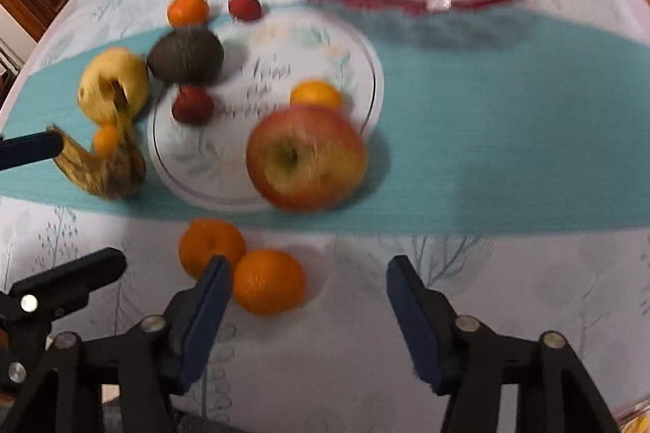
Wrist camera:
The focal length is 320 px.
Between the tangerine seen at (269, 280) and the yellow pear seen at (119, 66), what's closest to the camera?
Going with the tangerine.
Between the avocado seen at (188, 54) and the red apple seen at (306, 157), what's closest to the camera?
Going with the red apple.
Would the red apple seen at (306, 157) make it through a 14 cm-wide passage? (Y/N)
Y
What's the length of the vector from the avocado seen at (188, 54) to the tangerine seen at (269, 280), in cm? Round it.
Around 18 cm, point to point.
